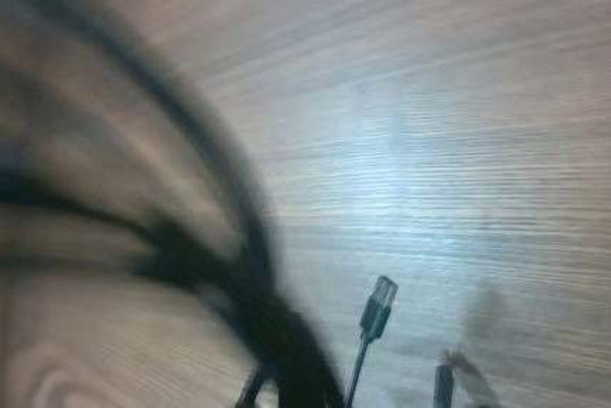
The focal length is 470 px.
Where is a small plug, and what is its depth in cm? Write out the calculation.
Location: (378, 309)
Endpoints: (366, 341), (389, 279)
Apparent size = sqrt((389 - 366)**2 + (341 - 279)**2) = 66 px
Real size ~ 4.5 cm
Distance from the camera = focal length * real size / apparent size = 470 * 4.5 / 66 = 32.0 cm
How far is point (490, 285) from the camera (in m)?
0.264
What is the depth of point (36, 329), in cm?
62.2
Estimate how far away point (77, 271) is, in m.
0.561
